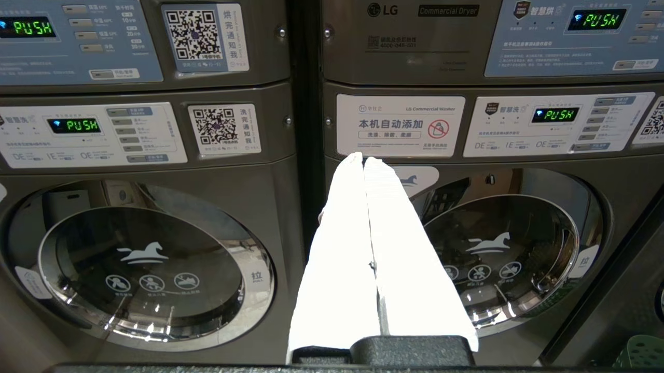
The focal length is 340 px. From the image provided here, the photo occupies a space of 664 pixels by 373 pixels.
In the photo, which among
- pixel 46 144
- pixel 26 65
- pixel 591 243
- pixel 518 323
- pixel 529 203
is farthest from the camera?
pixel 518 323

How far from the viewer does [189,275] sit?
2.462 ft

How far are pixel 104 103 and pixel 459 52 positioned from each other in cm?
50.9

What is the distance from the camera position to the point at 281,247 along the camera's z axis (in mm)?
720

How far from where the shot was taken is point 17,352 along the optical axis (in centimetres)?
93.0

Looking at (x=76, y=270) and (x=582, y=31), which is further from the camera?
(x=76, y=270)

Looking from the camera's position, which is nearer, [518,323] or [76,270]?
[76,270]

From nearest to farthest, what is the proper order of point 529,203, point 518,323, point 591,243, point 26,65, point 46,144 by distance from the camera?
point 26,65 → point 46,144 → point 529,203 → point 591,243 → point 518,323

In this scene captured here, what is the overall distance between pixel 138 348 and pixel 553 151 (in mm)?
1054

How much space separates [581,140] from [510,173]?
11.9cm

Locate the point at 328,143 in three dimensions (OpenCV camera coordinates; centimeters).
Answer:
(-0.7, -7.8, 58.3)

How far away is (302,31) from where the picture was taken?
0.508 m

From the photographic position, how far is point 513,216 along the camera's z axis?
691mm

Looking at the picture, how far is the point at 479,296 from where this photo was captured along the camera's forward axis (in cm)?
83.2

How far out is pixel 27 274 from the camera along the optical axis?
2.363ft

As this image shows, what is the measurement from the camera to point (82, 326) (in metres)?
0.818

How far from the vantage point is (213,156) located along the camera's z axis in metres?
0.562

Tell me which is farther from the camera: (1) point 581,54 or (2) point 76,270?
(2) point 76,270

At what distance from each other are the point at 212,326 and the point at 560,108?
2.844 feet

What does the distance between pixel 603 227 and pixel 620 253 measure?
168 millimetres

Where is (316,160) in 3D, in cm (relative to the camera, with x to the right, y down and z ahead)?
(-3.0, -5.4, 64.3)

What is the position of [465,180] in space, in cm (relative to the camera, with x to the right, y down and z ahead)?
(23.9, -1.5, 61.3)

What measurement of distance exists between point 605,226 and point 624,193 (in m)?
0.091
